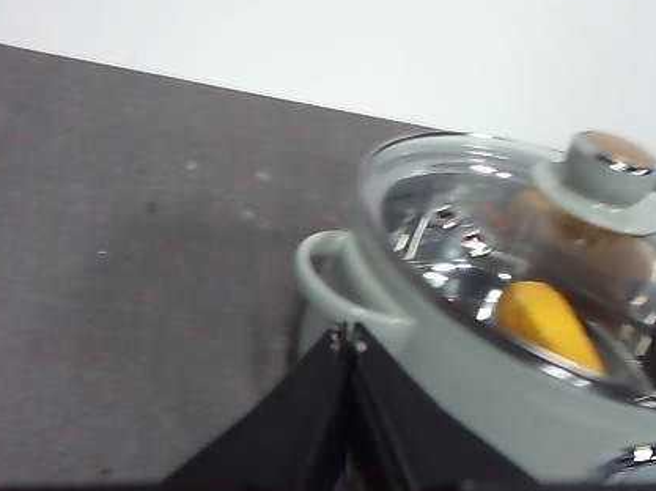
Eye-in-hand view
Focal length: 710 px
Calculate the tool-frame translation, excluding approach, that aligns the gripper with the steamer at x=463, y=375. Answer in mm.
The sideways and vertical offset from the gripper's axis to the steamer at x=463, y=375 is 49 millimetres to the right and 100 millimetres down.
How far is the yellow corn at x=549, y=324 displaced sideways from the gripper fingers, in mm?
For the yellow corn at x=549, y=324: 116 millimetres to the right.
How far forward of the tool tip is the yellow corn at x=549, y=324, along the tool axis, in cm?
About 24.5 centimetres, forward only.
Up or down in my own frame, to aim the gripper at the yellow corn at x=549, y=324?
For pointing at the yellow corn at x=549, y=324, the required vertical shift in the tool frame is down.
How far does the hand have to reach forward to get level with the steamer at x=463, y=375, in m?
The steamer at x=463, y=375: 0.139 metres.
